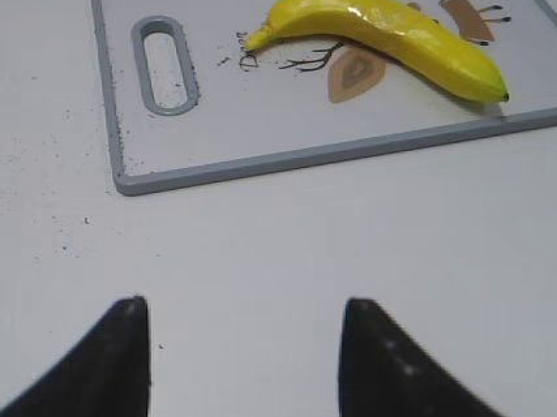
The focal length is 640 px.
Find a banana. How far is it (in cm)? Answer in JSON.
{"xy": [364, 16], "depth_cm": 46.3}
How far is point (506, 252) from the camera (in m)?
0.381
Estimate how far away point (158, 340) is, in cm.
35.3
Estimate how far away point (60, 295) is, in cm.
37.3
